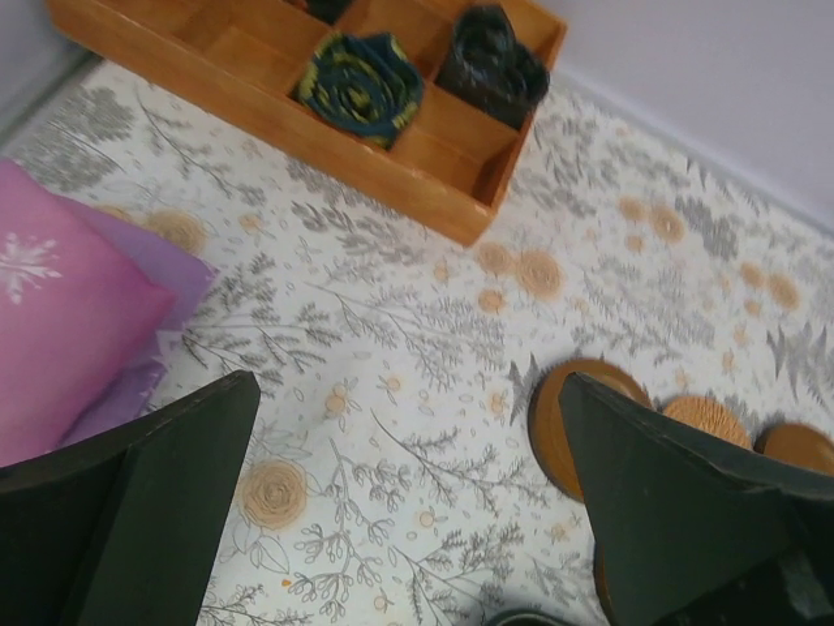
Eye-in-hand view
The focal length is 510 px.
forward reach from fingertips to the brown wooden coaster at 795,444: 11.2 centimetres
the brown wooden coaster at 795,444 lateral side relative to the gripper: Right
